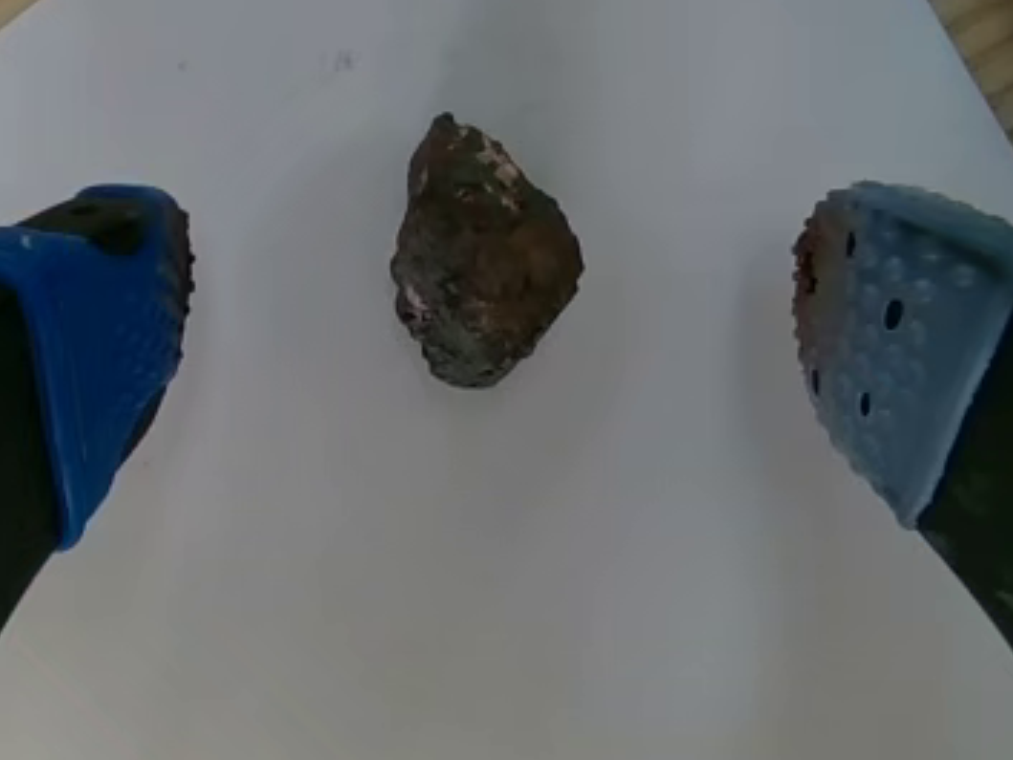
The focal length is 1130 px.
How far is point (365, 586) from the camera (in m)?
0.139
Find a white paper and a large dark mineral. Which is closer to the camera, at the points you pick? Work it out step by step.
White paper: at (572, 632), depth ≈ 14.3 cm
Large dark mineral: at (489, 253), depth ≈ 11.1 cm
Depths: 11.1 < 14.3
Closer to the camera: large dark mineral
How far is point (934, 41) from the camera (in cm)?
13.1
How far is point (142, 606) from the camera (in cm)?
13.7
